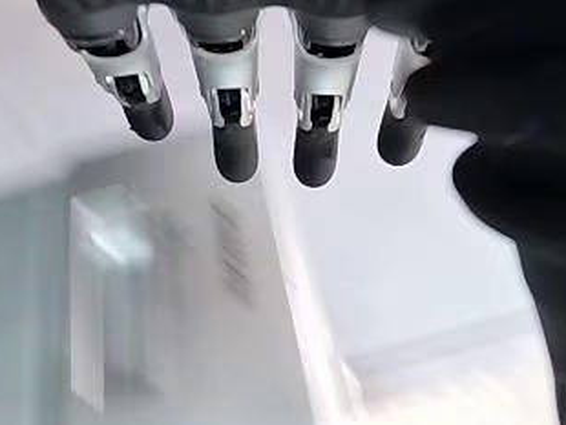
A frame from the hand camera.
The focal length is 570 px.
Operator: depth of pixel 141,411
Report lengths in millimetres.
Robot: 280 mm
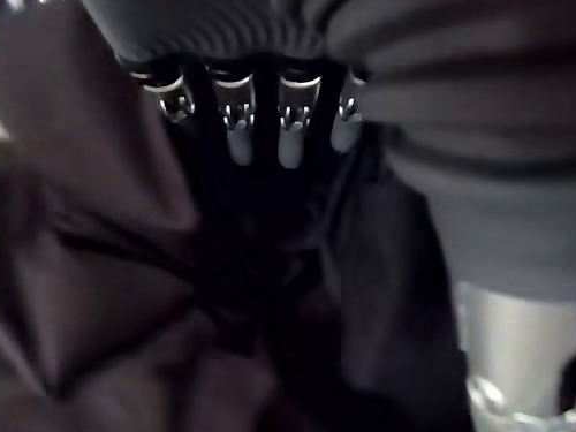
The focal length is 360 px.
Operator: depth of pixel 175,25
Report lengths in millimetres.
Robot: 63 mm
